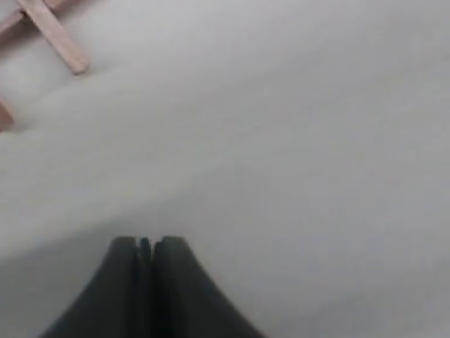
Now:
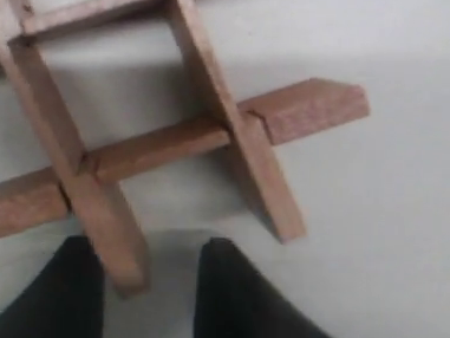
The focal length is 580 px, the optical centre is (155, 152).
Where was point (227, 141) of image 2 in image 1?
[21, 17]
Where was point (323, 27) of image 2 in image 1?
out of view
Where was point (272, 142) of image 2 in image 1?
[51, 4]
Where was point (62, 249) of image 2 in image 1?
on the gripper
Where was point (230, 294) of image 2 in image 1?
on the gripper
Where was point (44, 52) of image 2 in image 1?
out of view
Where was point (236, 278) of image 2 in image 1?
on the gripper
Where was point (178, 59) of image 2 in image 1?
out of view
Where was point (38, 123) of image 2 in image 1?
out of view
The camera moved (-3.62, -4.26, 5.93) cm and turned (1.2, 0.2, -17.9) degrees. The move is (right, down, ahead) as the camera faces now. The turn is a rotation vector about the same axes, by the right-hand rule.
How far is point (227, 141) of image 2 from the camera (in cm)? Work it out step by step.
Same point in image 1: (21, 17)
Lens distortion: small
Without the rotation = (21, 17) rotated by (-1.2, -0.2, 17.9) degrees = (66, -5)
Shift in x = 66 - 227 = -161 px
Pixels from centre = 66 - 155 = -89 px
Depth = (focal length * move right - pixels from centre * move ahead) / shift = (580 * (-3.62) - (-89) * 5.93) / (-161) = (-2099.6 - (-527.77)) / (-161) = -1571.83 / (-161) = 9.8 cm
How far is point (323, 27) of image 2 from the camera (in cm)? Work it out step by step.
Same point in image 1: out of view, so can't triangulate
Estimated depth: about 12.2 cm
